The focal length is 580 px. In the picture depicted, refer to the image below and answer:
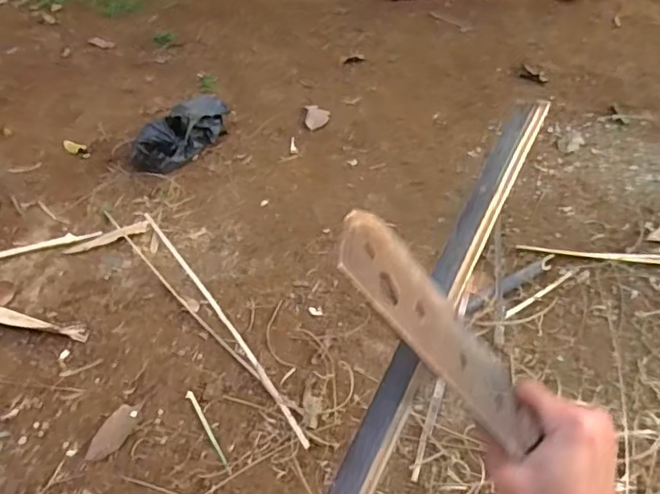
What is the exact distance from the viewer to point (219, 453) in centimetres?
96.6

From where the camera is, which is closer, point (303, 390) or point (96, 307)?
point (303, 390)

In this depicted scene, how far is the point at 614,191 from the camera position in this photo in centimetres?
146.7

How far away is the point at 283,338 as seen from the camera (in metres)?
1.139

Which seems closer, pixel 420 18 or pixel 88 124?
pixel 88 124

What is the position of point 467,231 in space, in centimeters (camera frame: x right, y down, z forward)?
(9.7, -1.1, 40.9)

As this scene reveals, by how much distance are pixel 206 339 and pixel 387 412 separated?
0.834m

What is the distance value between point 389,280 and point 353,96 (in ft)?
5.145

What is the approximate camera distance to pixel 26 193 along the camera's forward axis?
1.440m

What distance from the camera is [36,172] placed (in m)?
1.503

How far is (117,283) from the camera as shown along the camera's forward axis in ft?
4.103

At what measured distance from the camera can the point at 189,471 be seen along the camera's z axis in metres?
0.948

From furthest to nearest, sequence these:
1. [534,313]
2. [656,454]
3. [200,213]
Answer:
[200,213], [534,313], [656,454]

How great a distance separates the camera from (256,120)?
5.575ft

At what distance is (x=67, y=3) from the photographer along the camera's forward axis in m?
2.252

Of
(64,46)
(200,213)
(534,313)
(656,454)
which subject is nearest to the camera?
(656,454)

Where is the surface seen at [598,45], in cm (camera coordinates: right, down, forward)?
(91.8, -69.0, 197.2)

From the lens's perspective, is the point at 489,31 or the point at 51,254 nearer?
the point at 51,254

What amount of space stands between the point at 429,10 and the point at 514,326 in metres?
1.475

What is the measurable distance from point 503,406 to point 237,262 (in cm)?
96.0

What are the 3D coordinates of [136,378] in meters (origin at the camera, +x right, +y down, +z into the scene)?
(-0.360, 0.245, 1.069)

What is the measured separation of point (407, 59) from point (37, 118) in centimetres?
118.9

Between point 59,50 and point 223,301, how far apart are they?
4.369 ft
